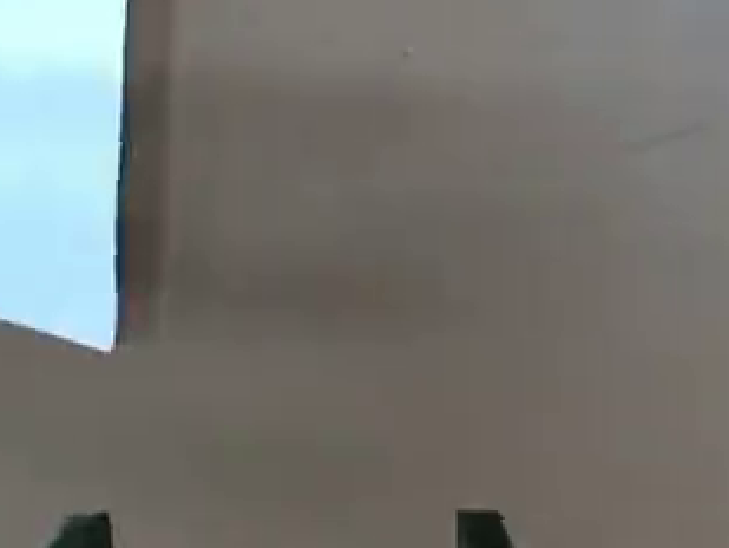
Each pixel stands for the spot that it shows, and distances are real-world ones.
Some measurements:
Tell me the distance between point x=175, y=362 and point x=357, y=86. Reply in plain English.

Around 18.3 cm, point to point.

Checking: how far is point x=357, y=86 from my camera right now? Reply in plain English.

Somewhere near 44.5 cm.

distance camera point x=609, y=353
Reply in plain English.

Point x=609, y=353 sits about 44.6 cm away.

between point x=76, y=331 and point x=708, y=135 which is further from camera
Reply in plain English.

Point x=76, y=331 is further away.

Looking at this photo, is point x=175, y=362 farther from the camera than point x=654, y=86?

Yes.

How far away from the viewer does point x=246, y=72 sit? Reply in plain English.

Roughly 45.6 cm from the viewpoint.

